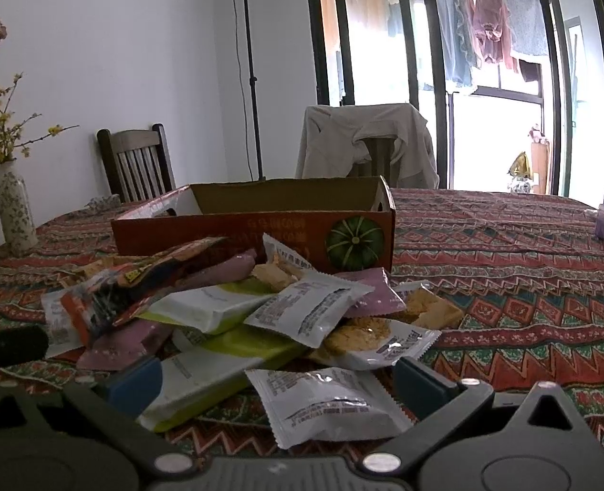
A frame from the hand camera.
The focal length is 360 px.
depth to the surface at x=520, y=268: 14 in.
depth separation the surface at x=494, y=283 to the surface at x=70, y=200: 21 in.
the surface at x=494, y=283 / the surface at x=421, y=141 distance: 41 in.
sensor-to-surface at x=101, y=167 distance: 40 in.
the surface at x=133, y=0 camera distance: 42 in.
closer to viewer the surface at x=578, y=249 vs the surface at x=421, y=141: The surface at x=578, y=249.
